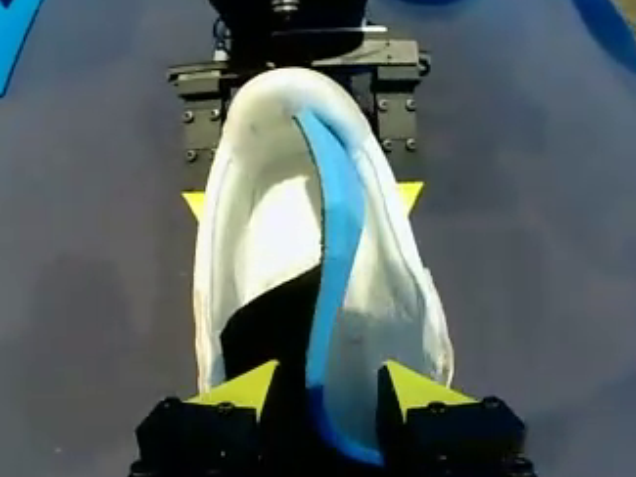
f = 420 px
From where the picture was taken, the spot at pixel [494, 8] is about 30.9 centimetres away.
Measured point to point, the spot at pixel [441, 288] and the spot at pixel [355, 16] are 15.9 centimetres apart.
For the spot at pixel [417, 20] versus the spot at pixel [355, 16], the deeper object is the spot at pixel [417, 20].
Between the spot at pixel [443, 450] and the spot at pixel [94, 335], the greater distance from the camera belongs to the spot at pixel [94, 335].
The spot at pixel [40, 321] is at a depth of 23.3 centimetres.
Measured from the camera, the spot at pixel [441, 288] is 23.9 centimetres away.
